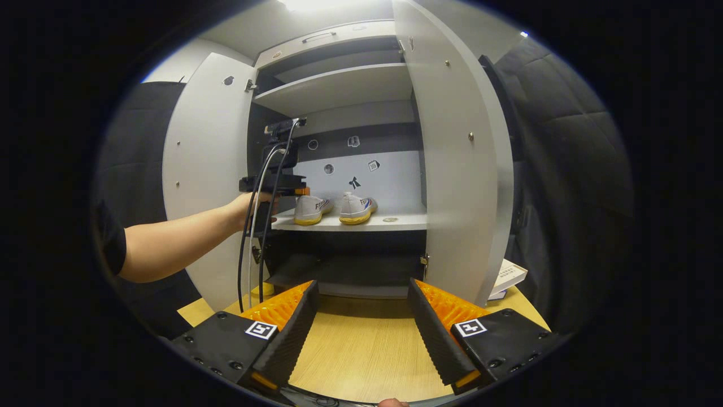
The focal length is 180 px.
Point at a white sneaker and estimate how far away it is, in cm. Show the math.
Position in the image: (357, 207)
Opposite edges: (341, 206), (370, 214)
Size in the image = sqrt((370 - 341)^2 + (214 - 206)^2) = 30 px
Actual size ≈ 6.6 cm
Depth = focal length * actual size / size in the image = 180 * 6.6 / 30 = 39.6 cm
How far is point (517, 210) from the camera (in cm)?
71.8
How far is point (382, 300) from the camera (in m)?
0.537
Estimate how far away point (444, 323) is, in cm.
7.5
